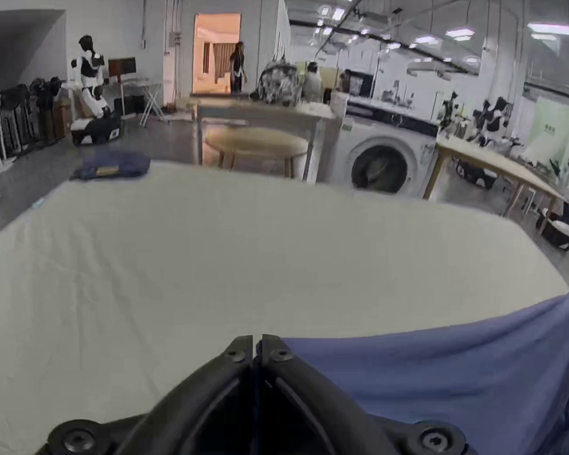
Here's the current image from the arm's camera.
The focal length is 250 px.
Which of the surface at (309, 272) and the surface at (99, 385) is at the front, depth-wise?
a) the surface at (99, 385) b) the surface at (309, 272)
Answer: a) the surface at (99, 385)
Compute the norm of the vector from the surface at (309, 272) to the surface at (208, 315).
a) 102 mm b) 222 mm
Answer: b) 222 mm
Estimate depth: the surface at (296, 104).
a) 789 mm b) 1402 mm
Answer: b) 1402 mm
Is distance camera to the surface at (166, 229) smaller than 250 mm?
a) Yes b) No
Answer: b) No
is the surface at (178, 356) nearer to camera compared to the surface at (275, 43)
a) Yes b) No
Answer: a) Yes
